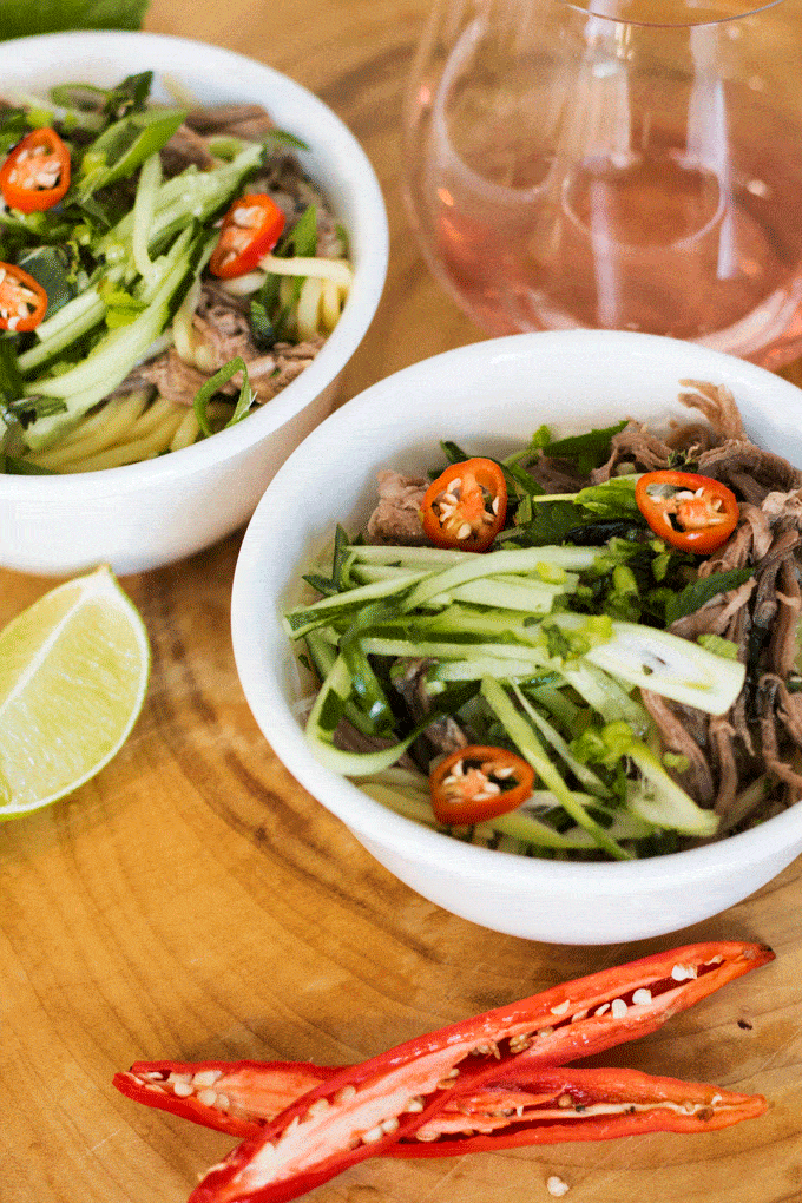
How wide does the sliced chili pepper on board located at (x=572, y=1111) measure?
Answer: Approx. 0.5 inches.
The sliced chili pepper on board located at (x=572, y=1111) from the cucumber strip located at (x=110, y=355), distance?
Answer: Approx. 7.6 inches.
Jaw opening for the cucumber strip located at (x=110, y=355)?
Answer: Approx. 0.4 inches.
